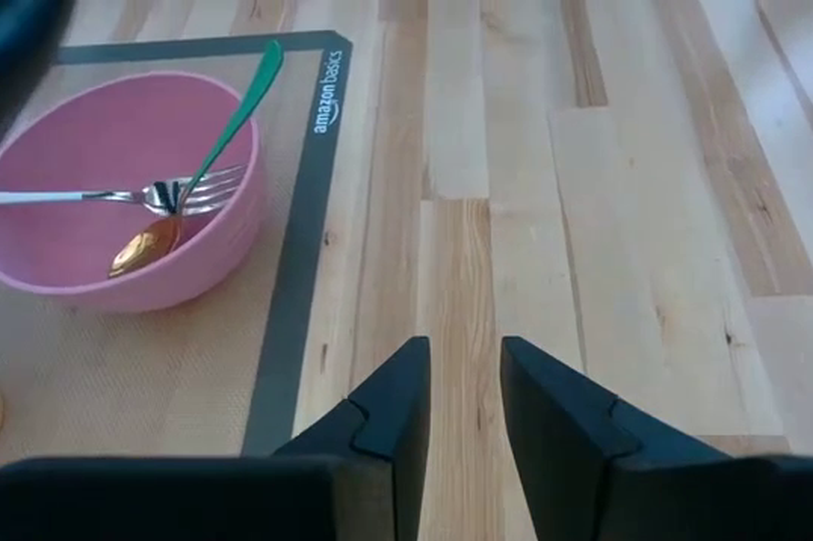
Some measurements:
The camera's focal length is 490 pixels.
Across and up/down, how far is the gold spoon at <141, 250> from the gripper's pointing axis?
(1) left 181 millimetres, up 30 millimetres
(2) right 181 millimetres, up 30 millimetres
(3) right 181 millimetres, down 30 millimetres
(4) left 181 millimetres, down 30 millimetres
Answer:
4
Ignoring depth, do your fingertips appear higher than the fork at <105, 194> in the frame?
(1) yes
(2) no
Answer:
2
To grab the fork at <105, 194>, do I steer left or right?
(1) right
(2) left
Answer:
2
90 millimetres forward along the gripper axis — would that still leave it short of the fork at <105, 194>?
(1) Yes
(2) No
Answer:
1
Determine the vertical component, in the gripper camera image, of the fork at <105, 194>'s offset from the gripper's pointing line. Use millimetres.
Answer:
up 4 millimetres
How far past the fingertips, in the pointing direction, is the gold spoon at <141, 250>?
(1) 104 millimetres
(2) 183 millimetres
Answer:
2
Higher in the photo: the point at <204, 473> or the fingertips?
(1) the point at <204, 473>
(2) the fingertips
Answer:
2
